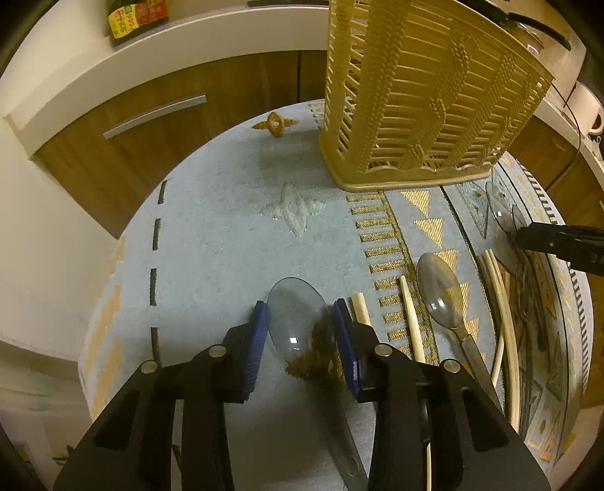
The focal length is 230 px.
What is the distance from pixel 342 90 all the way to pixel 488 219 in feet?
0.545

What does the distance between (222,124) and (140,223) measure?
0.161m

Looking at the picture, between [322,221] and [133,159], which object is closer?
[322,221]

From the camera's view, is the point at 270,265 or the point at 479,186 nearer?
the point at 270,265

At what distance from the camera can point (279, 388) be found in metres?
0.112

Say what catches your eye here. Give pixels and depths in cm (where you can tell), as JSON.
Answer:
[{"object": "clear grey plastic spoon", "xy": [296, 321]}, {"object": "tan slotted utensil basket", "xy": [427, 94], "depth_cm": 9.1}, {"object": "metal handle", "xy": [155, 115], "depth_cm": 19.3}]

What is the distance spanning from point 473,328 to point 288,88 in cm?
28.6

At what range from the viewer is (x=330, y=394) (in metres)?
0.110

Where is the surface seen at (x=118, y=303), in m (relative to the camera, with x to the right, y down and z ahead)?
(-0.134, 0.038, 0.127)

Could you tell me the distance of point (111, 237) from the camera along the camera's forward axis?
0.363 m

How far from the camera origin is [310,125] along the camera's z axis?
0.198m

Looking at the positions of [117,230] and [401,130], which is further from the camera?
[117,230]

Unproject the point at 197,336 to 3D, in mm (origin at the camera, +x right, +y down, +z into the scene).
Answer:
(-62, 51, 122)

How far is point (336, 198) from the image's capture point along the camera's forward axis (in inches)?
6.41

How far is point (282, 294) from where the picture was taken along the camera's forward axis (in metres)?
0.124

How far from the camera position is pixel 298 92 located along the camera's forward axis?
0.222 metres

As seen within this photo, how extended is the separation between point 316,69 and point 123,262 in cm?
26.4

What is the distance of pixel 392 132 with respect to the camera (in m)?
0.118
